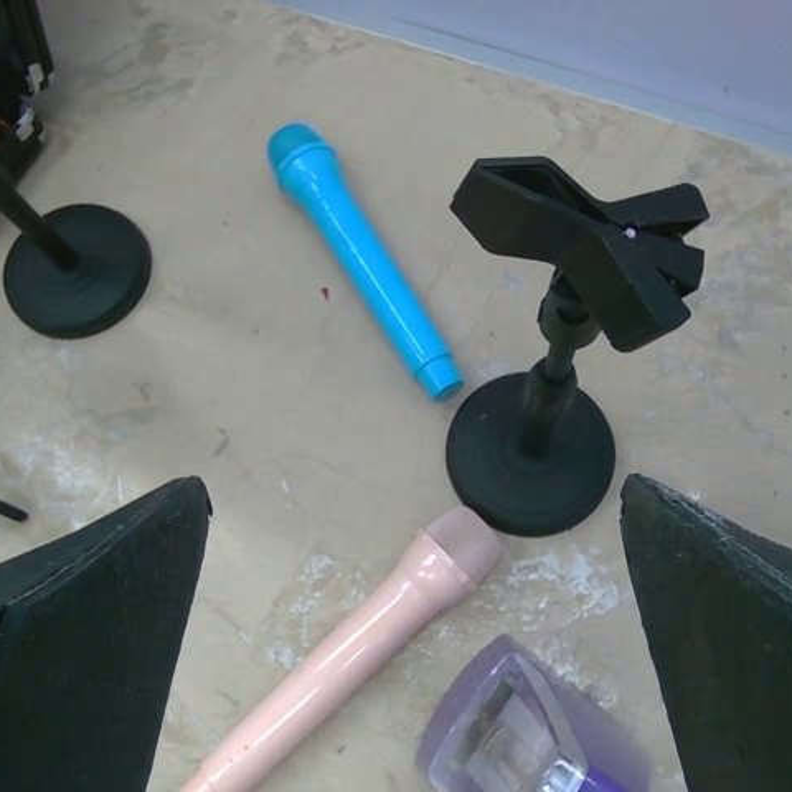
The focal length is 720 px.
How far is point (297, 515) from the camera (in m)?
0.474
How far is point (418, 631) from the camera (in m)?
0.426
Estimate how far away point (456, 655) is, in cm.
44.1
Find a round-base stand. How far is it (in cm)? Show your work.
Location: (533, 494)
Edge pixels: (450, 433), (609, 483)
Size in the image = √((609 − 450)² + (483 − 433)²) = 167 px
True size ≈ 10.6 cm
Depth = focal length × true size / size in the image = 720 × 10.6 / 167 = 45.7 cm
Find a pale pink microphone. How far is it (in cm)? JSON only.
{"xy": [454, 551], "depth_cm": 41.5}
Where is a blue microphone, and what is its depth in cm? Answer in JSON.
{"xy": [299, 152], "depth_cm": 51.2}
